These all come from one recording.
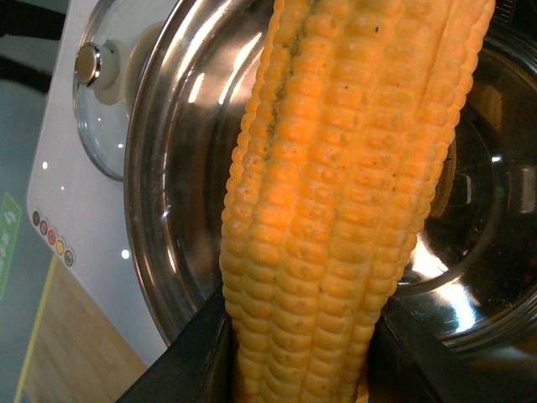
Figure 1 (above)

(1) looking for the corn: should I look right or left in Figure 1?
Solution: Right
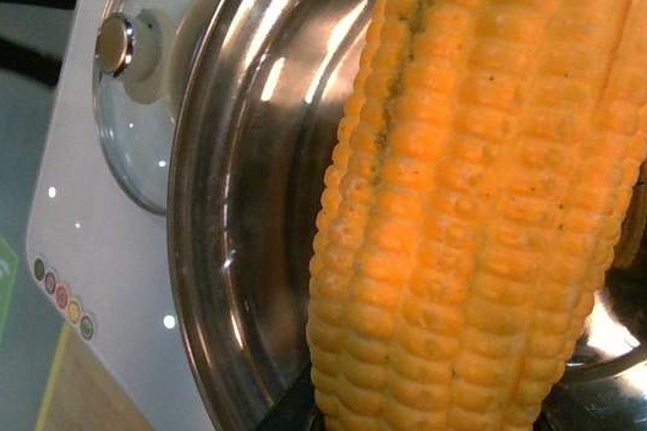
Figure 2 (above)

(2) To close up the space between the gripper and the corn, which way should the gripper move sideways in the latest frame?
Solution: Right
